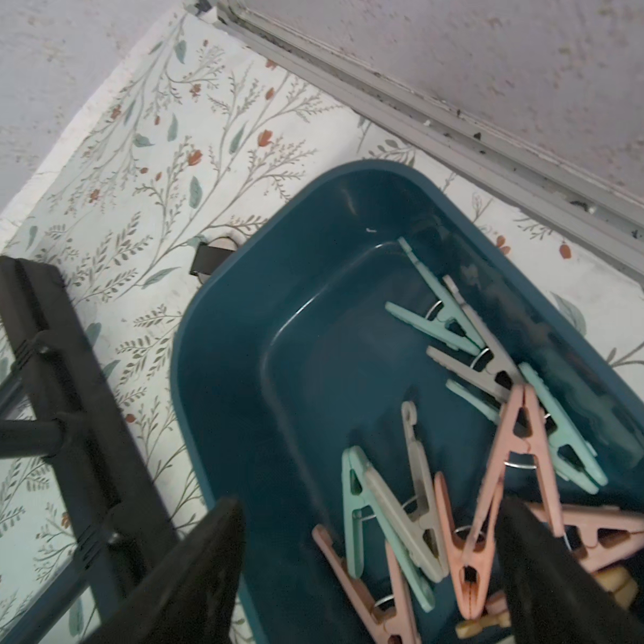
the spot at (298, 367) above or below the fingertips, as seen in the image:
Above.
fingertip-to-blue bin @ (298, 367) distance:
15 cm.
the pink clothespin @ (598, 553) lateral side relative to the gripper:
Right.
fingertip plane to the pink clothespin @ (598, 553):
3 cm.
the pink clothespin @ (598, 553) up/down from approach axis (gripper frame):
7 cm down.
